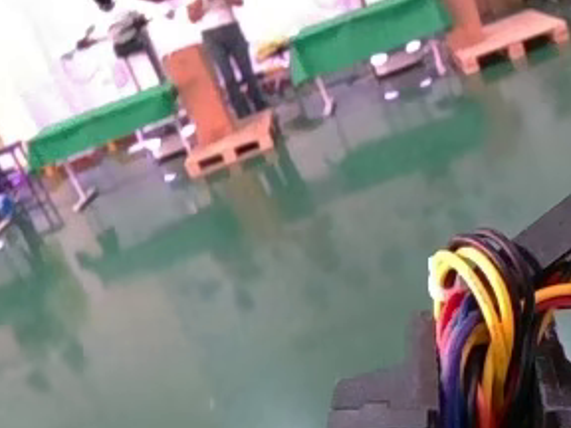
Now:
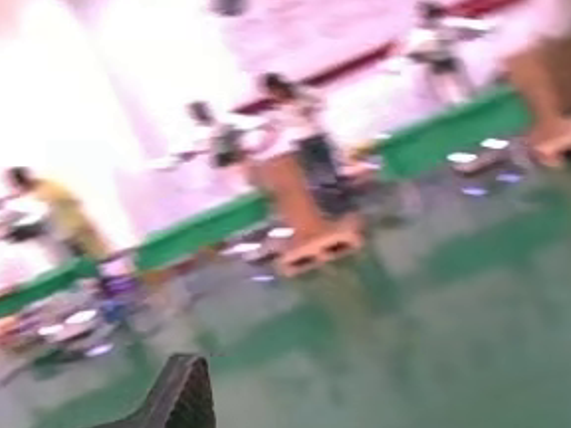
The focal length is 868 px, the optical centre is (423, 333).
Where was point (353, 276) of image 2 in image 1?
[263, 178]
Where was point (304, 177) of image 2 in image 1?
[213, 71]
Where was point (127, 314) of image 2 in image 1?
[24, 210]
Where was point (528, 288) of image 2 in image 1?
[440, 196]
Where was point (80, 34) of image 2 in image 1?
out of view
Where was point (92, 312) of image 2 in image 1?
out of view
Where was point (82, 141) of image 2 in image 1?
out of view
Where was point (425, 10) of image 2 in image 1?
out of view
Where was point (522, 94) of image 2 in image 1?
out of view
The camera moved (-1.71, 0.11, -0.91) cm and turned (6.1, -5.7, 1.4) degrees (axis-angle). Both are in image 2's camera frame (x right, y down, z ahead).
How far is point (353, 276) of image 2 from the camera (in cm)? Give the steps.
In image 1: (263, 178)
Lens distortion: small
With the camera's turn undone = (263, 178) rotated by (-6.1, 5.7, -1.4) degrees = (350, 276)
Parallax in x = 350 - 353 = -3 px, too small to triangulate
Depth by eye: about 516.8 cm
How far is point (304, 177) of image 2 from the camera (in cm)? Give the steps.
In image 1: (213, 71)
Lens distortion: small
With the camera's turn undone = (213, 71) rotated by (-6.1, 5.7, -1.4) degrees = (302, 177)
Parallax in x = 302 - 304 = -2 px, too small to triangulate
Depth by eye: about 607.5 cm
